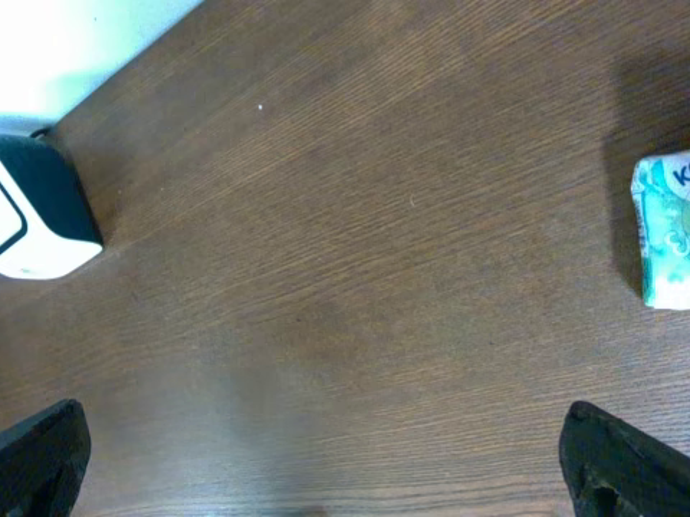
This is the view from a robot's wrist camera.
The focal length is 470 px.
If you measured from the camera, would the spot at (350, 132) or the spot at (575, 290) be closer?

The spot at (575, 290), it seems.

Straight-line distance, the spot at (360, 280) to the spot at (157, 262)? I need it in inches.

Roughly 7.6 inches.

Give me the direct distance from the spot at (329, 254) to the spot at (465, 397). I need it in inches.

Looks like 5.1 inches.

